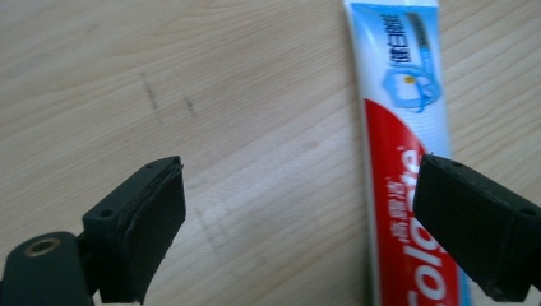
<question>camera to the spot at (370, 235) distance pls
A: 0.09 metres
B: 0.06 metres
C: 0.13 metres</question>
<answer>C: 0.13 metres</answer>
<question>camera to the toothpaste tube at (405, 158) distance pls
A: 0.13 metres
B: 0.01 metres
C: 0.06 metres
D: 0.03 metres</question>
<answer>A: 0.13 metres</answer>
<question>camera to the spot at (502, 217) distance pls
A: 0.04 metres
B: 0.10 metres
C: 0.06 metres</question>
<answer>C: 0.06 metres</answer>
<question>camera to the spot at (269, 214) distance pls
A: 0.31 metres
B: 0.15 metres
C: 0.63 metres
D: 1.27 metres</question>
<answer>B: 0.15 metres</answer>
